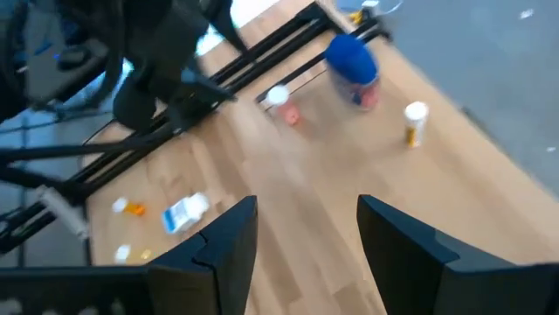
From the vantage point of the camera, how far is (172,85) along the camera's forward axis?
0.265 meters

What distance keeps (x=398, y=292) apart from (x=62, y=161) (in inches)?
34.47

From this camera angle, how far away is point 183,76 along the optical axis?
268 millimetres

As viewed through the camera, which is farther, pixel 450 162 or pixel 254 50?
pixel 254 50

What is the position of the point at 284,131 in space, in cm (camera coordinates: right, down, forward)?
(-0.1, -3.6, 40.1)

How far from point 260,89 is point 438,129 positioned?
0.410 metres

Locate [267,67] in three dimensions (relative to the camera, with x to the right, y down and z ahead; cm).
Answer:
(-4.0, -20.5, 65.0)

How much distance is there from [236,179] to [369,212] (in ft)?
1.642

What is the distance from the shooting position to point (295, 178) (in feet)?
1.748

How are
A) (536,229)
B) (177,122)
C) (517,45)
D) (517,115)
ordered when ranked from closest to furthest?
1. (536,229)
2. (177,122)
3. (517,115)
4. (517,45)

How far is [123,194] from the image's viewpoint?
663 mm

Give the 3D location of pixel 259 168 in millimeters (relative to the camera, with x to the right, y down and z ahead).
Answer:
(-51, 23, 567)

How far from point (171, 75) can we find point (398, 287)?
25.4 centimetres

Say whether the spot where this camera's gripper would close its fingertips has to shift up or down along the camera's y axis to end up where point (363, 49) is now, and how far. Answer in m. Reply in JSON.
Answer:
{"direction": "up", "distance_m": 0.131}

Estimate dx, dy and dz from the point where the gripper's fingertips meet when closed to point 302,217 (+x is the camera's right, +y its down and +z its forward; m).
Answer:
(0.020, 0.088, 0.392)

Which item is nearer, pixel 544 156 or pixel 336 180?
pixel 336 180

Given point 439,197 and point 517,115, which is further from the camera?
point 517,115

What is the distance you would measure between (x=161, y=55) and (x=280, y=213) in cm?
34.5

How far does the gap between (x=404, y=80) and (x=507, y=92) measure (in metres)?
1.254

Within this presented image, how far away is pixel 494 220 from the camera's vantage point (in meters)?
0.279

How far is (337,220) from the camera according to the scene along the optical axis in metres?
0.330

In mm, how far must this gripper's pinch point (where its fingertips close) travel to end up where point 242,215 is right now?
33

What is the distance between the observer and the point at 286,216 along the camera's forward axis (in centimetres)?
51.2

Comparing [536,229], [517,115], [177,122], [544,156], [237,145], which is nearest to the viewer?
[536,229]

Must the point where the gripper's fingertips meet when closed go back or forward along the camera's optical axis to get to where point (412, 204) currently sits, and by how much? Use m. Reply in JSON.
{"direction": "forward", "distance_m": 0.198}

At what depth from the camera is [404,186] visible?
31.7 cm

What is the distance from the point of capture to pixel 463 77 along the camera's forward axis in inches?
53.55
